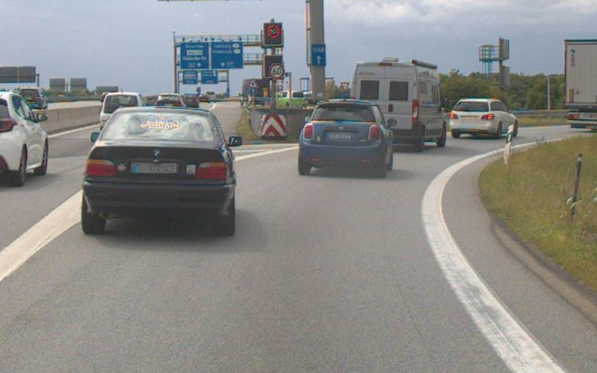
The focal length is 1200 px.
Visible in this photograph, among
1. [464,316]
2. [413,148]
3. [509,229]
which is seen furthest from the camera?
[413,148]

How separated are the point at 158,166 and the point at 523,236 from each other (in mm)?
4168

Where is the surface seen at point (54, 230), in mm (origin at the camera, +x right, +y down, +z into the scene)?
(-2715, 467, 13259)

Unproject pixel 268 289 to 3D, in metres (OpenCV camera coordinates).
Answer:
(-0.24, 0.77, 9.52)

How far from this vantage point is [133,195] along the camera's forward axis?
12016mm

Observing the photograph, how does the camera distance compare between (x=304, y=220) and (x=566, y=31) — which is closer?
(x=304, y=220)

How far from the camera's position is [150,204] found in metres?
12.0

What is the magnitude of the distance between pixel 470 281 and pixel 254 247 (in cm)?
280

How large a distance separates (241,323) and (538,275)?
10.8ft

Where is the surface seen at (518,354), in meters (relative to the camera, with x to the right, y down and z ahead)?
(1.31, 0.95, 7.32)

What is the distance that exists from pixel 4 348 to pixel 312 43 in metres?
44.4

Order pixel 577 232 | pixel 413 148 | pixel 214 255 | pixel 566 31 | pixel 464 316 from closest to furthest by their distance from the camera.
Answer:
pixel 464 316 < pixel 214 255 < pixel 577 232 < pixel 413 148 < pixel 566 31

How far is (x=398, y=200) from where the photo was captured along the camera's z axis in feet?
59.7

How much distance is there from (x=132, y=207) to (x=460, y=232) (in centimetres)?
395

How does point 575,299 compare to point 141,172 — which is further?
point 141,172

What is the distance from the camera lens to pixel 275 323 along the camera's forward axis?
26.6ft

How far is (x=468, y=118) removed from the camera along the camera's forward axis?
45503mm

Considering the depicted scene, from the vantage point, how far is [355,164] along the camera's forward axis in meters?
22.9

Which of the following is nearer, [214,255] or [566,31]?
[214,255]

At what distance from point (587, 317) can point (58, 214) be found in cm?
807

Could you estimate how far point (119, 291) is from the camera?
30.6ft

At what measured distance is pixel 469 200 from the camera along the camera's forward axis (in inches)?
718

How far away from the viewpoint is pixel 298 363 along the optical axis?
23.2 ft
